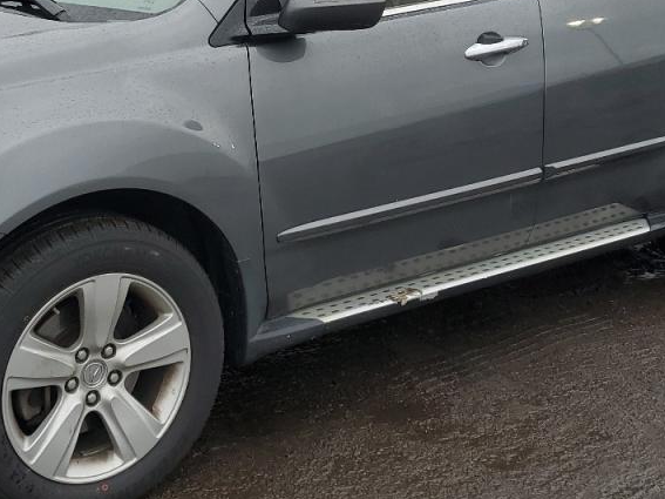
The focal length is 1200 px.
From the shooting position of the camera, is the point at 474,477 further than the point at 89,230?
Yes

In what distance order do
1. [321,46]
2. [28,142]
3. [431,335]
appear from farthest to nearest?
[431,335] → [321,46] → [28,142]

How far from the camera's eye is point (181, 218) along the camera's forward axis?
3292 mm

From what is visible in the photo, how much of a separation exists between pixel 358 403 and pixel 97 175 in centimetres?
141

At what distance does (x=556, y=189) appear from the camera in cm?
415

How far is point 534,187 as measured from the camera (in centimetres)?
406

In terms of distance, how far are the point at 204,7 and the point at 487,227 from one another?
1.25 metres

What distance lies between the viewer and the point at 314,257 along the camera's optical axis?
11.6 ft

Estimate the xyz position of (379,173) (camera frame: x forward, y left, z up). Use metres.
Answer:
(3.57, -0.14, 0.23)

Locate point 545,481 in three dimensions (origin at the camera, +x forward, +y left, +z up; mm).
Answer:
(3541, -598, -651)

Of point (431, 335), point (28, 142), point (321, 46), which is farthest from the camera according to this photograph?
point (431, 335)

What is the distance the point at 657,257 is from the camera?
5.54m

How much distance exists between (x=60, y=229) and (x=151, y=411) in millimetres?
606

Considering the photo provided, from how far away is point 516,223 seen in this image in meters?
4.08

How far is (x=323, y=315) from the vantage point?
11.7ft

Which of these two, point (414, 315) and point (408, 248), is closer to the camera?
point (408, 248)

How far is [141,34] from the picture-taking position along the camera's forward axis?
10.4ft

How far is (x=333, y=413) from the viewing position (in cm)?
391

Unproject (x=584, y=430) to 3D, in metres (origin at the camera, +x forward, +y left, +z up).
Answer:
(3.87, -0.77, -0.55)

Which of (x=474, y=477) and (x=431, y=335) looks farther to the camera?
(x=431, y=335)

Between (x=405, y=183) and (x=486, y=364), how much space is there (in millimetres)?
948

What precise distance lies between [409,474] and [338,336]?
1072mm

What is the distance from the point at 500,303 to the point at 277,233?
1.74m
